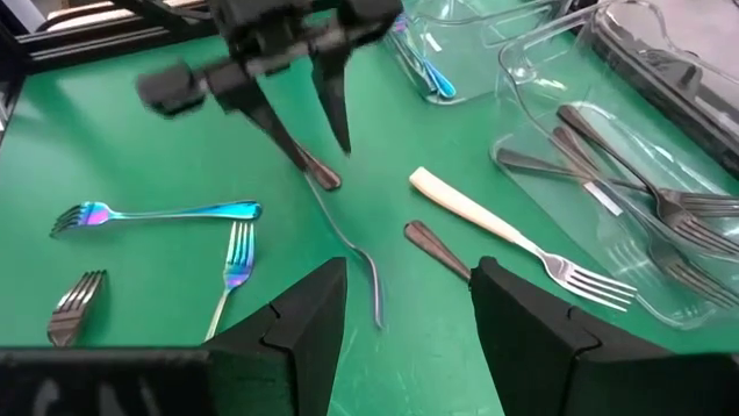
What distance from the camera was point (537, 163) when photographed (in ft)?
1.196

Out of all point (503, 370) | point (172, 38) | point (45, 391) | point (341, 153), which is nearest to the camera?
point (45, 391)

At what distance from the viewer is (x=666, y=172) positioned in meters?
0.351

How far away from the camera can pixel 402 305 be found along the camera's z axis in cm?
30.0

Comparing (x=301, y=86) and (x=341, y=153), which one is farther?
(x=301, y=86)

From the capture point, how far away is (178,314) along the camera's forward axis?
12.14 inches

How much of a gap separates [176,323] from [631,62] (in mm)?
543

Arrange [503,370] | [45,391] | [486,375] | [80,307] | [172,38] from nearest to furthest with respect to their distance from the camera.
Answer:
1. [45,391]
2. [503,370]
3. [486,375]
4. [80,307]
5. [172,38]

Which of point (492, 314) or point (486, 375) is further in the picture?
point (486, 375)

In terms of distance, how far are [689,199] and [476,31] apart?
319 mm

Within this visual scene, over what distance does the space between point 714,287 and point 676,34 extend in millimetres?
2204

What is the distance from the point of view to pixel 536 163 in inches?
14.36

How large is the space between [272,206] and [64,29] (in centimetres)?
46.9

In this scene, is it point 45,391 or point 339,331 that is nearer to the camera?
point 45,391

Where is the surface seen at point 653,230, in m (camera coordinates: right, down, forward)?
(0.241, 0.019, 0.313)

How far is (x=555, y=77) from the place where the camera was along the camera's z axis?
0.441 meters

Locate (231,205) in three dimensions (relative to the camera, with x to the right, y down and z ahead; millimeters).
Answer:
(-132, -3, 363)

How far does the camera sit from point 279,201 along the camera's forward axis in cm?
36.9

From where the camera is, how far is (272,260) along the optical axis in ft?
1.087

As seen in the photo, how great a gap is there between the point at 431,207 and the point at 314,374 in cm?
29.0

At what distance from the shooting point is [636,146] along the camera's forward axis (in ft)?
1.218

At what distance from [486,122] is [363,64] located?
0.180 meters

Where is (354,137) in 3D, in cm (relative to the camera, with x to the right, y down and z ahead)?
(-1.6, -7.7, 41.2)
